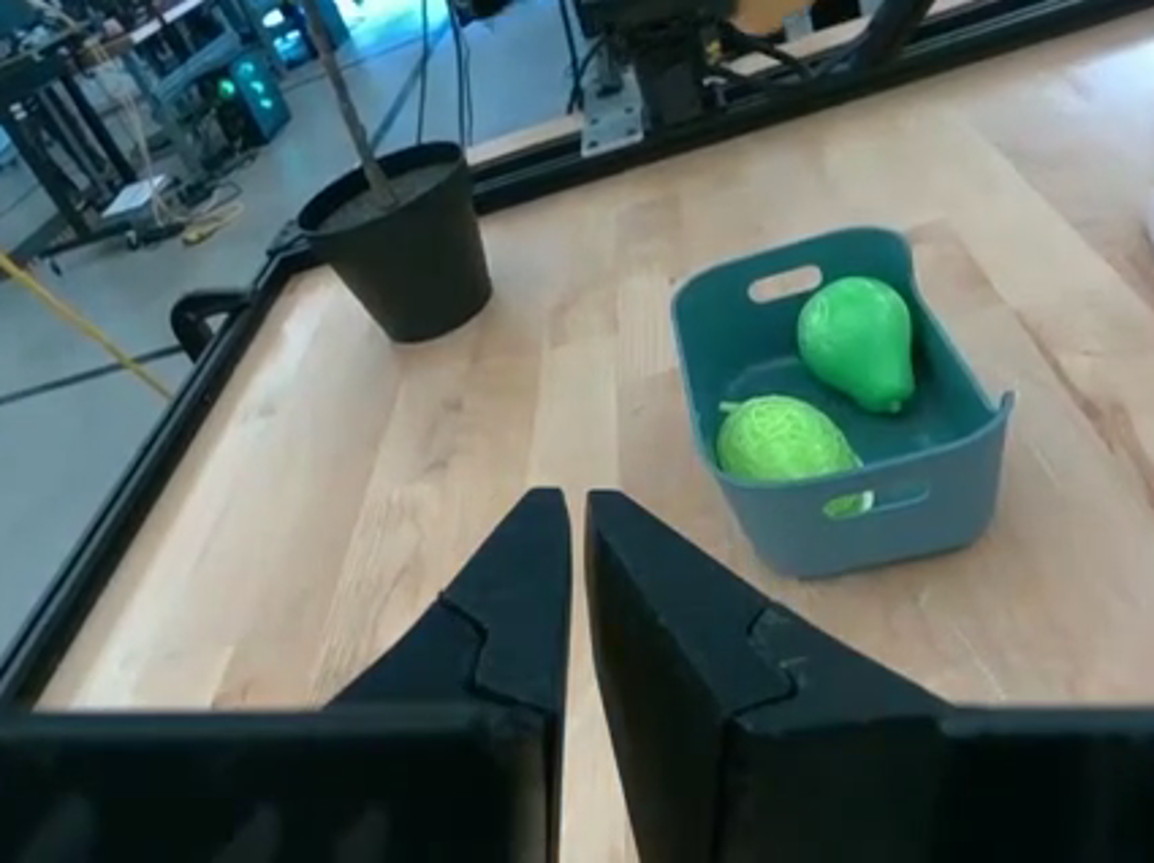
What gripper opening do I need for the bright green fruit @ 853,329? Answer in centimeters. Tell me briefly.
Looks like 4.5 centimeters.
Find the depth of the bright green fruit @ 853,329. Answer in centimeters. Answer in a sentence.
That's 37.0 centimeters.
